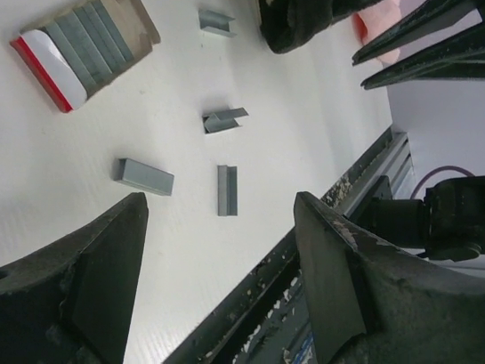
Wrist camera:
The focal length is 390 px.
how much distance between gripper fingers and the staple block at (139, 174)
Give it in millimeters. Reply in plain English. Distance from the fingertips to the staple block at (139, 174): 76 millimeters.
